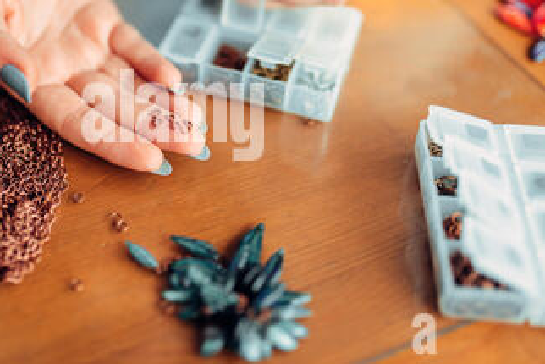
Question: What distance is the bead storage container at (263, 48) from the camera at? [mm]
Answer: 487 mm, roughly.

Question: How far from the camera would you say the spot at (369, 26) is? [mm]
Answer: Approximately 546 mm.

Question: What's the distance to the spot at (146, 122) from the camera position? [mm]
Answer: Maybe 462 mm.

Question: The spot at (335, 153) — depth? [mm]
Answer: About 468 mm.

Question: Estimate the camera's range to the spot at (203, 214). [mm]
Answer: The camera is 440 mm from the spot at (203, 214).

